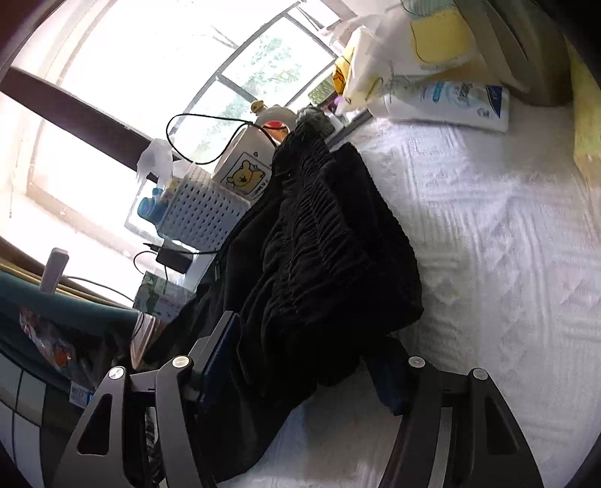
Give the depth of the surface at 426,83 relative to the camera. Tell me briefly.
Estimated at 11.1cm.
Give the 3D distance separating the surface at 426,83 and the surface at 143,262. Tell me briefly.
Just about 228.5cm.
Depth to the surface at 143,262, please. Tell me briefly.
Approximately 179.9cm.
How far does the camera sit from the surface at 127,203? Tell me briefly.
159.7cm or so.
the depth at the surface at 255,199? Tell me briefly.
Maybe 30.8cm.
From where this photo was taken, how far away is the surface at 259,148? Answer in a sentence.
It's 26.8cm away.
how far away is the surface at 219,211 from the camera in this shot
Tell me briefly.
About 29.4cm.
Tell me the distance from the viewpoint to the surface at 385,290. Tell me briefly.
About 8.0cm from the camera.
